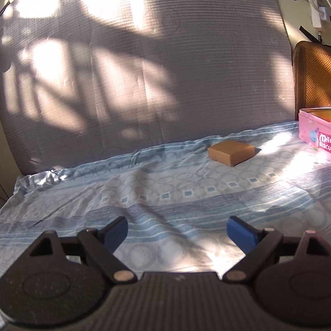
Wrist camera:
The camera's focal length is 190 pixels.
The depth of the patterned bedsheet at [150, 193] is 29 centimetres.
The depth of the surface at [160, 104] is 39 centimetres.
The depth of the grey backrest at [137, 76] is 36 centimetres.
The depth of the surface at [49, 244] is 8 centimetres.
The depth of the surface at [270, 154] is 32 centimetres.
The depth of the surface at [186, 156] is 39 centimetres.
